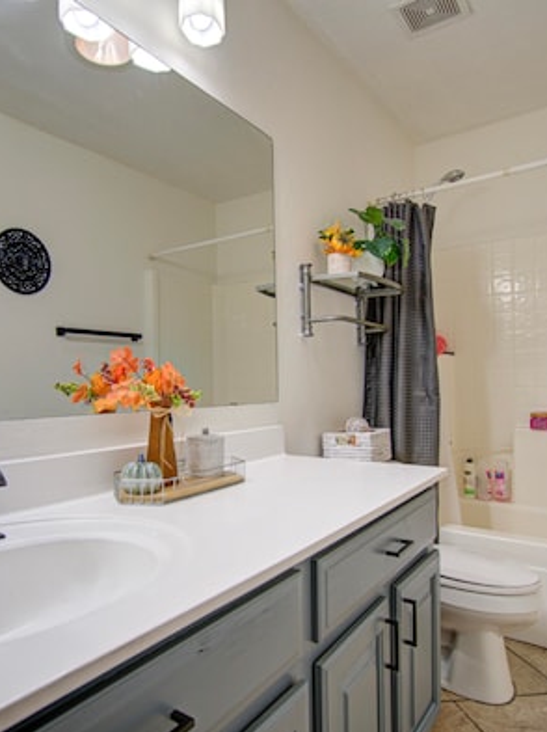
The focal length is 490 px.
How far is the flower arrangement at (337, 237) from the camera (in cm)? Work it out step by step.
Endpoints: (319, 240), (363, 240)
Real size ≈ 16.7 cm
Apparent size = 363 - 319 = 44 px
Distance from the camera = focal length * real size / apparent size = 490 * 16.7 / 44 = 186.0 cm
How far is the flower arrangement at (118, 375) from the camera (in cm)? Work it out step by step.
Endpoints: (54, 386), (186, 380)
Real size ≈ 30.0 cm
Apparent size = sqrt((186 - 54)^2 + (386 - 380)^2) = 132 px
Distance from the camera = focal length * real size / apparent size = 490 * 30.0 / 132 = 111.4 cm
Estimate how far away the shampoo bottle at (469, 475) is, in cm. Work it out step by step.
Endpoints: (469, 457), (469, 497)
Real size ≈ 22.3 cm
Apparent size = 497 - 457 = 40 px
Distance from the camera = focal length * real size / apparent size = 490 * 22.3 / 40 = 273.2 cm
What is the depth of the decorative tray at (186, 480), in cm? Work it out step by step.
Endpoints: (114, 489), (245, 477)
Real size ≈ 28.4 cm
Apparent size = sqrt((245 - 114)^2 + (489 - 477)^2) = 132 px
Distance from the camera = focal length * real size / apparent size = 490 * 28.4 / 132 = 105.4 cm
